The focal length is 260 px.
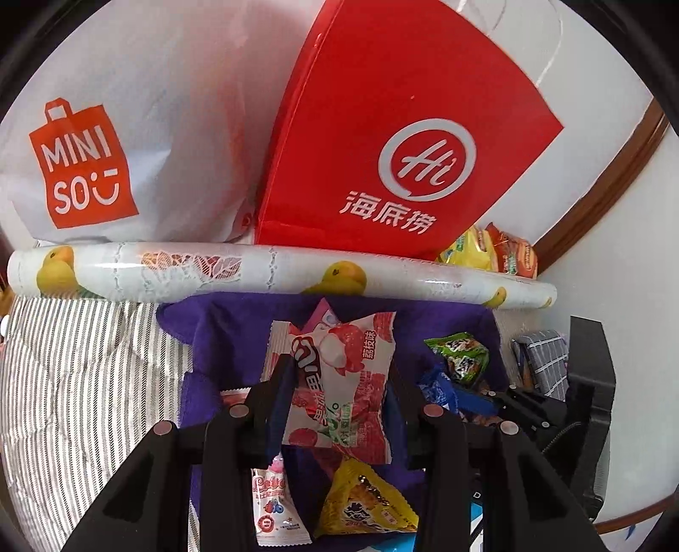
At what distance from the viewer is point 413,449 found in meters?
0.062

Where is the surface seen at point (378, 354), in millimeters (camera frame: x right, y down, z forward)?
(17, 23, 98)

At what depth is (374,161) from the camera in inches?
6.93

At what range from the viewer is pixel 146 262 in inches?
5.89

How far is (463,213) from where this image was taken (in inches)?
9.33

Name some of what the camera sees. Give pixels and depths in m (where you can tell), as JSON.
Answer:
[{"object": "big red paper bag", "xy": [382, 127], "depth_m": 0.149}, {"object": "purple cloth", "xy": [221, 339], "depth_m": 0.178}, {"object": "white shopping bag", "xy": [127, 127]}, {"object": "pink-and-white lychee snack packet", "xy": [339, 382], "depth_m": 0.101}]

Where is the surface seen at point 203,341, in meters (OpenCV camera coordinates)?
(-0.090, 0.032, 0.161)

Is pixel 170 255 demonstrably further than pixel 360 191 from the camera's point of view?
No

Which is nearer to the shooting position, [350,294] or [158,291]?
[158,291]

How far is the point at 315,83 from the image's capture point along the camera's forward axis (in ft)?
0.380

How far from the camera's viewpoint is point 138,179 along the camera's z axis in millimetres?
114

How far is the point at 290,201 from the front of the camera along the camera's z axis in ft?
0.669

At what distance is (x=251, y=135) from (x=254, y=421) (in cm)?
27.1

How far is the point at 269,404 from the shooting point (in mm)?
78

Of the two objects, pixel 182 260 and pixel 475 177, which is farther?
pixel 475 177

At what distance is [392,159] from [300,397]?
172 mm

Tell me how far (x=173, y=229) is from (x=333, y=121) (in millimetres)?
137

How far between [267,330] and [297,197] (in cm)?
11.1
